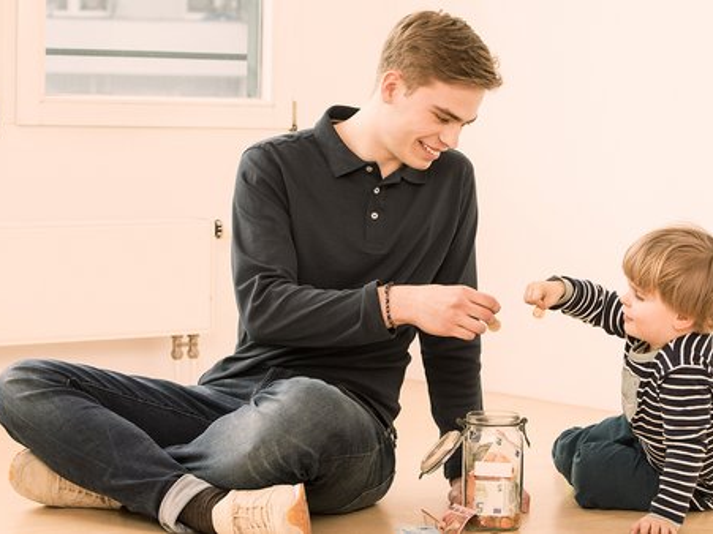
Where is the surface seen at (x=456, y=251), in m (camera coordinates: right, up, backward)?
(0.16, 0.02, -2.42)

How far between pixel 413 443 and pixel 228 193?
969 millimetres

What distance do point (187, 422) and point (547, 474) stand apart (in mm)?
713

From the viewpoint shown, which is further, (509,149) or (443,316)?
(509,149)

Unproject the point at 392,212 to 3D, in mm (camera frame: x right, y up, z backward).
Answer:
(55, 83, -2347)

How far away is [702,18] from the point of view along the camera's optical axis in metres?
3.29

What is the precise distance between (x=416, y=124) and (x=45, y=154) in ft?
4.72

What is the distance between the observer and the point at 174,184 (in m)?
3.65

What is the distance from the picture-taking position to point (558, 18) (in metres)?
3.56

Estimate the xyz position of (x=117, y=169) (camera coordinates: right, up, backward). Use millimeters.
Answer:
(-552, 225, -3570)

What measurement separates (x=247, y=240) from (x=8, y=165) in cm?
129

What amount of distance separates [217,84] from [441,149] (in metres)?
1.55

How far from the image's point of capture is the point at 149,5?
12.0ft

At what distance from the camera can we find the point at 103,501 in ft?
7.67

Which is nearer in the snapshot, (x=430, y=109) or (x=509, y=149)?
(x=430, y=109)

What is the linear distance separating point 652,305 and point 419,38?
53cm

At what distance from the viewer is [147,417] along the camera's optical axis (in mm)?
2333

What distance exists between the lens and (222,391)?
93.9 inches

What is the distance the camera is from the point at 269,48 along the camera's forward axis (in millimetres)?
3758

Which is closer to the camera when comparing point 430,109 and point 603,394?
point 430,109

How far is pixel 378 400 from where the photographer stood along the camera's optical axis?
236 centimetres
